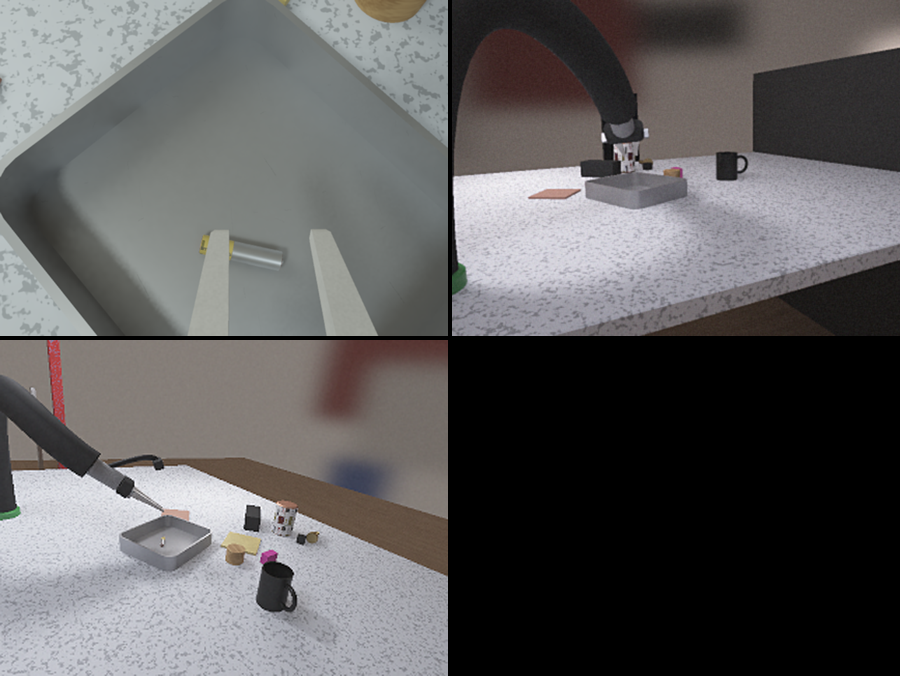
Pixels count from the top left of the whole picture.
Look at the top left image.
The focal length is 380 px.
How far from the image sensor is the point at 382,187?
225 mm

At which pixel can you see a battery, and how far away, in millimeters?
[249, 254], 199 millimeters

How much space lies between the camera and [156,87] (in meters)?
0.229

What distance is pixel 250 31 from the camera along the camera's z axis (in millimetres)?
244

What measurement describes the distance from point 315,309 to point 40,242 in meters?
0.148

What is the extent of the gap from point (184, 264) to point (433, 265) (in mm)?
139

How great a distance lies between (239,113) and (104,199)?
0.096 meters

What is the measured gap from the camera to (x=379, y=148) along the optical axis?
229 millimetres

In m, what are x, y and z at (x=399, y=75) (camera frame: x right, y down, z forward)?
(0.117, -0.061, 0.251)

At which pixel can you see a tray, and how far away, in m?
(241, 165), 0.225 m

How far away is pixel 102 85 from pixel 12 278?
0.375 ft

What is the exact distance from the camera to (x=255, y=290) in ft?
0.670

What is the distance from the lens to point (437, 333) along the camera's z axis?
0.619 ft

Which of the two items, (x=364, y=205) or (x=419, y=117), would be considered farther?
(x=419, y=117)

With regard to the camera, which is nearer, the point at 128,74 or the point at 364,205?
the point at 128,74

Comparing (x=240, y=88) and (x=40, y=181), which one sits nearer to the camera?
(x=40, y=181)

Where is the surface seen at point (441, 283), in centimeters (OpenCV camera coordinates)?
(12.1, 6.4, 21.0)

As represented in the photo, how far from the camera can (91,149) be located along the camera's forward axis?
22.3 cm

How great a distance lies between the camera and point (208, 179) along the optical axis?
0.726 feet
